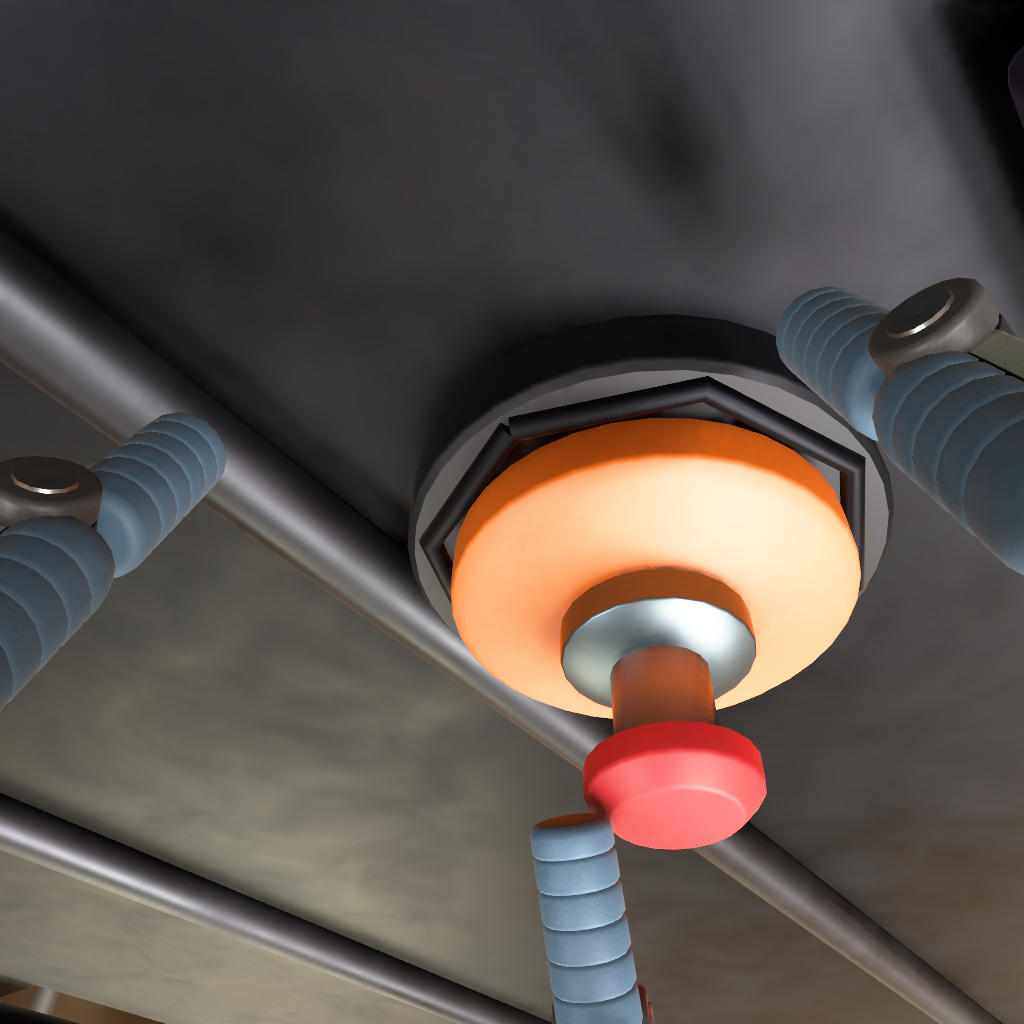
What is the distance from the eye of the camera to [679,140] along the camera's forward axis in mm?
160

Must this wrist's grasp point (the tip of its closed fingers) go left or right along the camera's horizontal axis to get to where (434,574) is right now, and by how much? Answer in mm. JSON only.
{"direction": "left", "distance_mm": 23}

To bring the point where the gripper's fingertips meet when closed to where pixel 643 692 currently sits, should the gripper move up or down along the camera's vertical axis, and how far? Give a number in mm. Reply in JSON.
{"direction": "down", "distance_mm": 28}

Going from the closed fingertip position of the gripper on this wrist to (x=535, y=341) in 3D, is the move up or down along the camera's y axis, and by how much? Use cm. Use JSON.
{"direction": "up", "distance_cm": 4.8}

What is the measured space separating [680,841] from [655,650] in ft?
0.126

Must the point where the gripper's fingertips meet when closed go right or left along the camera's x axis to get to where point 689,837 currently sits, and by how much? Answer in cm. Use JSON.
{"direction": "right", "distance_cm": 3.3}

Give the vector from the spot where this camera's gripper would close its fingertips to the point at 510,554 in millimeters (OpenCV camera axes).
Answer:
(-3, 0, 20)

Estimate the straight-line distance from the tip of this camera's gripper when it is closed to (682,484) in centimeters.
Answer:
3.5

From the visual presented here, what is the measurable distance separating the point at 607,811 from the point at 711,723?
2.8 centimetres

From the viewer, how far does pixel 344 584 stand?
0.227m

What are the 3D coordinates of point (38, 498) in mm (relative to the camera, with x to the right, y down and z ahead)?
(-64, -2, 117)

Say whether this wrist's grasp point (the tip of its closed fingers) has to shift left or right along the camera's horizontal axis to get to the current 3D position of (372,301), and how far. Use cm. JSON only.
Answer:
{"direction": "left", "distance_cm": 3.3}

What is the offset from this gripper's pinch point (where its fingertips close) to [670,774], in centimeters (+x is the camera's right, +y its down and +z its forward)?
(2.6, 3.9, -0.9)

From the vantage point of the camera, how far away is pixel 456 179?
0.166 m

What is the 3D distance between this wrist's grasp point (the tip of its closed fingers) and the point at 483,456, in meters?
0.033

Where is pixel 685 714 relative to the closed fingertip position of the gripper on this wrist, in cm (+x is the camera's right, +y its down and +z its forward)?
(3.2, 3.1, 0.4)

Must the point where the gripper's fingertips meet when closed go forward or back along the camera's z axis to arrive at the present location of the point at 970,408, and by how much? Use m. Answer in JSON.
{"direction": "back", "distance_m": 0.078}

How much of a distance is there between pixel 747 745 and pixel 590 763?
30 millimetres

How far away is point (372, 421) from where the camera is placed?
0.208 meters

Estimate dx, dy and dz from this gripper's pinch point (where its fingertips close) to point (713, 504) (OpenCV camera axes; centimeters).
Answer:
(3.8, -1.1, 0.8)
